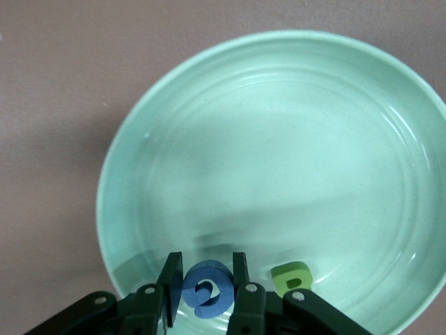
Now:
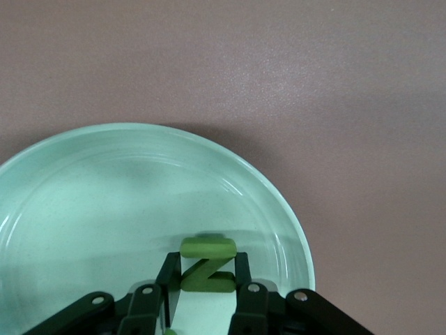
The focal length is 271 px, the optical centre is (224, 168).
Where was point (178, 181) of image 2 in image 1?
[301, 100]
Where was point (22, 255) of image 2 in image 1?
[152, 198]
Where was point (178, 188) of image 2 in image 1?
[302, 108]
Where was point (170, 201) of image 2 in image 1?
[294, 123]
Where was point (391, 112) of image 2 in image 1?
out of view
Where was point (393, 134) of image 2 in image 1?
out of view
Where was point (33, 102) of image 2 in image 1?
[144, 37]
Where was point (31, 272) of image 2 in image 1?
[161, 215]
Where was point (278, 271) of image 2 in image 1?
[414, 184]
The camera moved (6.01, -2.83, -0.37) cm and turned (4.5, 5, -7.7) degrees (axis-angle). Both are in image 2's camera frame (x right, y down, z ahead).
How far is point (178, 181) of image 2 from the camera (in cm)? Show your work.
In image 1: (301, 100)
Lens distortion: small
Without the rotation = (301, 100) rotated by (-4.5, -5, 7.7) degrees = (282, 132)
Shift in x = 282 - 178 = 104 px
Pixels from centre = 282 - 224 = 58 px
Depth = (focal length * move right - pixels from centre * move ahead) / shift = (271 * 6.01 - 58 * (-0.37)) / 104 = (1628.71 - (-21.46)) / 104 = 1650.17 / 104 = 15.9 cm
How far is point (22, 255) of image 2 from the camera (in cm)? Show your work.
In image 1: (152, 198)
Lens distortion: small
Without the rotation = (152, 198) rotated by (-4.5, -5, 7.7) degrees = (120, 209)
Shift in x = 120 - 22 = 98 px
Pixels from centre = 120 - 224 = -104 px
Depth = (focal length * move right - pixels from centre * move ahead) / shift = (271 * 6.01 - (-104) * (-0.37)) / 98 = (1628.71 - 38.48) / 98 = 1590.23 / 98 = 16.2 cm
